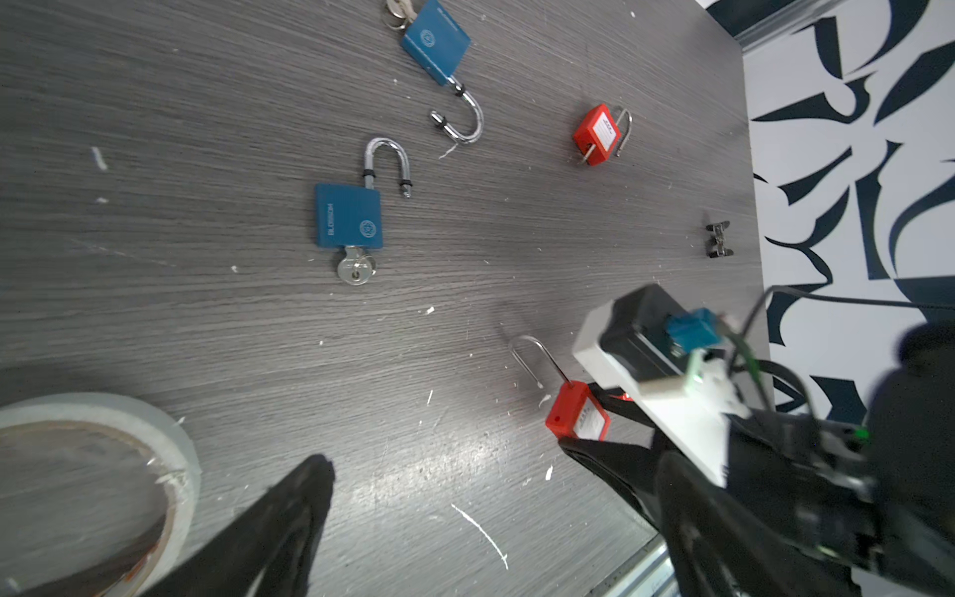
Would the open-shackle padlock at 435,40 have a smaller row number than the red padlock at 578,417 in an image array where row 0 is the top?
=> Yes
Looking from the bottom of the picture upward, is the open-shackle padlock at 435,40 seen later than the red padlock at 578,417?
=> Yes
